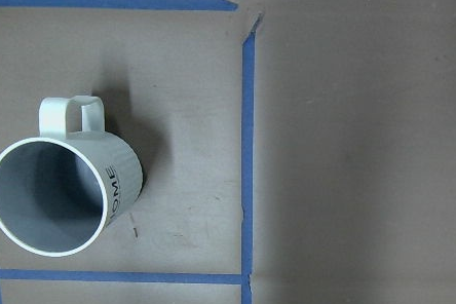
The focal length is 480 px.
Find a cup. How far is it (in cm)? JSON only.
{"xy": [59, 185], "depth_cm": 41.0}
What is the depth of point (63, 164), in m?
0.409
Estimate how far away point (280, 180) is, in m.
0.423
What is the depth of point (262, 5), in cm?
38.1
